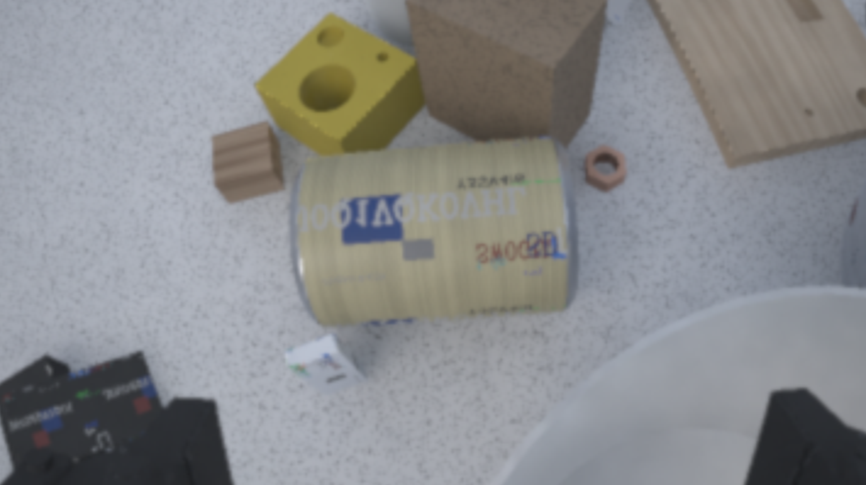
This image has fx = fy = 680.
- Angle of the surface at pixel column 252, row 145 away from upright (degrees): 90
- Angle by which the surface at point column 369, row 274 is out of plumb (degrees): 44
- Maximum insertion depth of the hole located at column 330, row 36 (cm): 0.6
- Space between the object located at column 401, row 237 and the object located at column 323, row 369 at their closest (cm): 0.9
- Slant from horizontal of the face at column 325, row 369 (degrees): 89
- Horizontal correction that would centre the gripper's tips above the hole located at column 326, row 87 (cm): 20.3
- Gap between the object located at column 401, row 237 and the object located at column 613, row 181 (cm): 2.1
